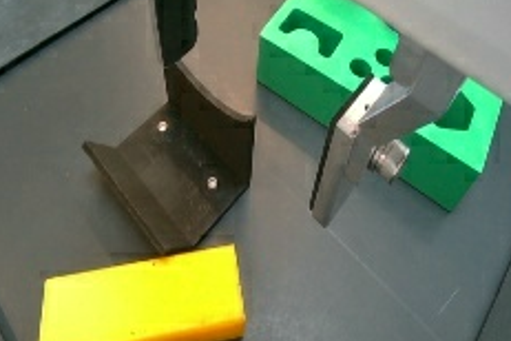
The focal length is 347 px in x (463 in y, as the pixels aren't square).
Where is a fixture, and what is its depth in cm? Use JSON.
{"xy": [173, 164], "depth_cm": 34.6}
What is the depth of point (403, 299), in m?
0.295
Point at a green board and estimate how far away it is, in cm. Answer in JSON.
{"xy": [306, 13], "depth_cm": 38.8}
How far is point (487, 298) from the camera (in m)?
0.296
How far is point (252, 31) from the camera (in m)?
0.448
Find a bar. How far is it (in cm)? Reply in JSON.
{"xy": [142, 310], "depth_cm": 25.7}
